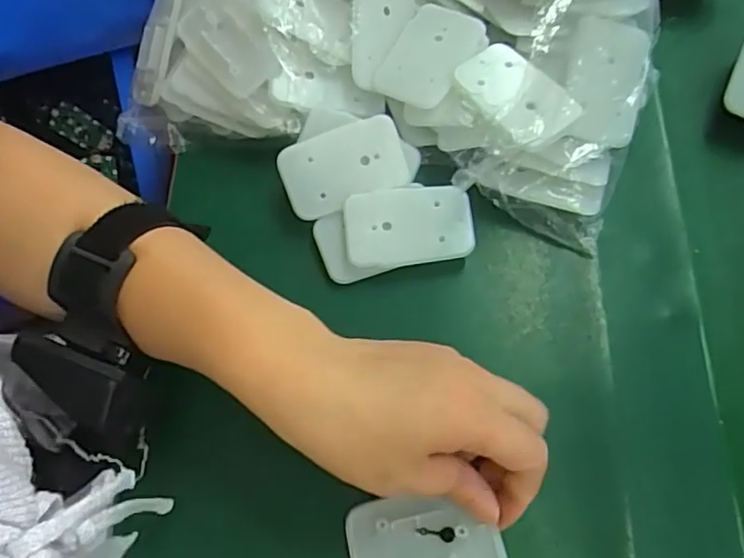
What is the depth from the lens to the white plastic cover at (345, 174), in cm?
33.1
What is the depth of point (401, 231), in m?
0.32
